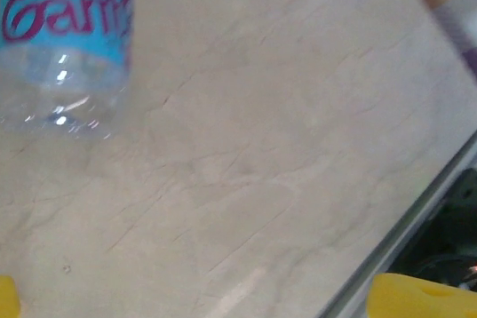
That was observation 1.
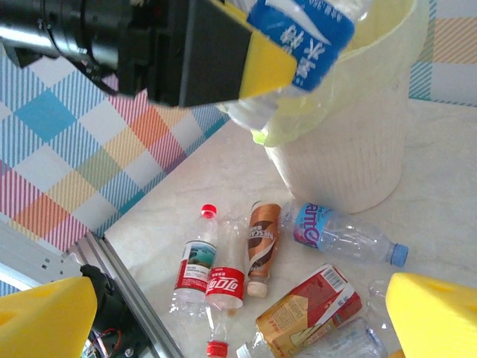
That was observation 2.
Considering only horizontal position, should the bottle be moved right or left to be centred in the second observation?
left
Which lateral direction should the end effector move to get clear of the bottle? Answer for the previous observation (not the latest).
right
